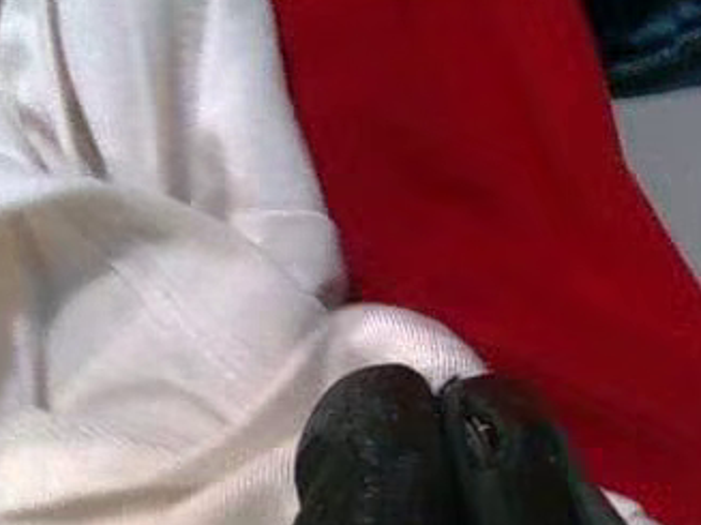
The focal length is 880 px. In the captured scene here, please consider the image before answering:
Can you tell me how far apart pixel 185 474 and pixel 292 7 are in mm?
75

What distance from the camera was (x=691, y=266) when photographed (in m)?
0.131

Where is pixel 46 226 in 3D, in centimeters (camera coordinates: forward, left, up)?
(13.7, 4.7, 0.5)

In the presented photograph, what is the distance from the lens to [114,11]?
0.153 meters

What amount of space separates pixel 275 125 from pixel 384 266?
2.8 centimetres

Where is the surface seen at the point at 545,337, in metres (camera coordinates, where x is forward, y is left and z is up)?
(0.125, -0.028, -0.011)

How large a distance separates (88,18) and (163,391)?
2.85 inches

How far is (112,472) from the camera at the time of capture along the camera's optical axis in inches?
4.68

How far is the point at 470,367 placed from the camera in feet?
0.378

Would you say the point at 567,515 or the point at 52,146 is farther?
the point at 52,146

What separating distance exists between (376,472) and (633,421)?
0.193 feet

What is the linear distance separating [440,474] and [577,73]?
0.088m

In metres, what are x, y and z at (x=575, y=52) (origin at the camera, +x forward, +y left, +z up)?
(0.141, -0.036, 0.033)

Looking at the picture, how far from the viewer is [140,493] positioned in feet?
0.375

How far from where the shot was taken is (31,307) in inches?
5.59

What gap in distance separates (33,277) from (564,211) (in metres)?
0.086

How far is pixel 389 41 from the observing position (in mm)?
140

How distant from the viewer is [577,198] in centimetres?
13.7

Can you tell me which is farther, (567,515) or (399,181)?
(399,181)

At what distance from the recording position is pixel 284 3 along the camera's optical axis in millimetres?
142

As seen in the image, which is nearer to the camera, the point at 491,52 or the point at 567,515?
the point at 567,515
